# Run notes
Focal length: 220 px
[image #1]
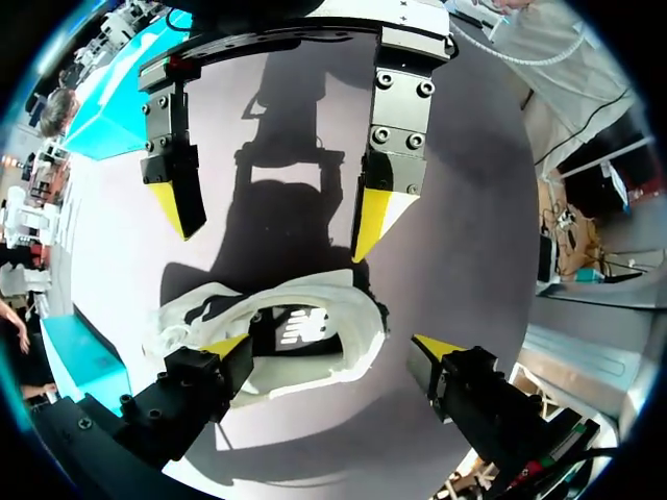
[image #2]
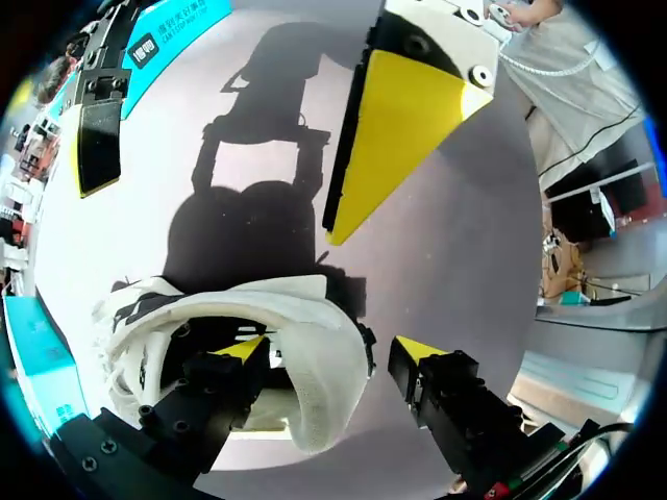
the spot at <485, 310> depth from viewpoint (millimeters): 181
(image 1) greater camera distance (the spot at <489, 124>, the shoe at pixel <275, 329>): spot at <489, 124>
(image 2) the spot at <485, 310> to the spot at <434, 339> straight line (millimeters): 67
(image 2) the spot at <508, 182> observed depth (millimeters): 201
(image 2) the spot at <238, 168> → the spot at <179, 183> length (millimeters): 66
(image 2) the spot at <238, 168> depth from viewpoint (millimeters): 180
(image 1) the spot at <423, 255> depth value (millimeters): 227
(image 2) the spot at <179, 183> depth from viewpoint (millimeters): 174
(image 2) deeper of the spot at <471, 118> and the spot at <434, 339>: spot at <471, 118>
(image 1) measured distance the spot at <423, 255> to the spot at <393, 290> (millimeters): 50
